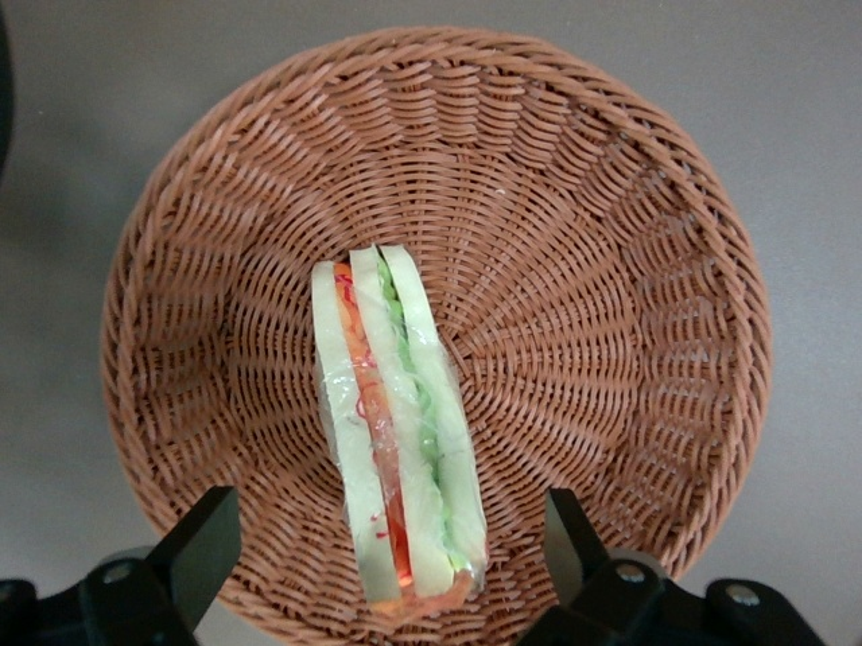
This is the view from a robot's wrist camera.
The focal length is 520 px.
To reach the round brown wicker basket near (579, 269) in this image, which way should the sandwich go vertically?
Options: down | up
up
Determine if the sandwich sits right or left of the round brown wicker basket near (579, 269) in the picture.
Options: right | left
left
